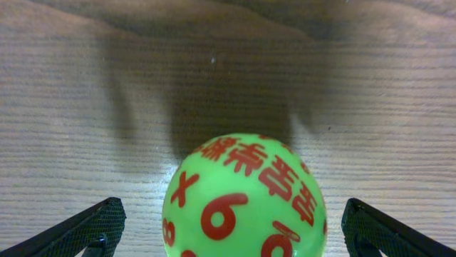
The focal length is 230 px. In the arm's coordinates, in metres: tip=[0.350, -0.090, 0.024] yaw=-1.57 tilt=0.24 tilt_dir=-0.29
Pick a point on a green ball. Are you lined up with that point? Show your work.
Green ball: at (242, 193)
Where the gripper would land: (227, 210)
Gap right in the image ≈ 0.003 m
Gap up in the image ≈ 0.018 m
Image right, in the arm's axes = (cos(yaw), sin(yaw)) = (cos(-1.57), sin(-1.57)) = (0.001, -1.000)
Image up, in the arm's axes = (-sin(yaw), cos(yaw)) = (1.000, 0.001)
Move = gap right × image right + gap up × image up = 0.003 × (0.001, -1.000) + 0.018 × (1.000, 0.001) = (0.018, -0.003) m
Goal = tip + move = (0.350, -0.090) + (0.018, -0.003) = (0.368, -0.093) m
Length of the move = √(0.018² + (-0.003)²) = 0.018 m
Lined up (within 0.02 m)? 0.018 < 0.02, so yes
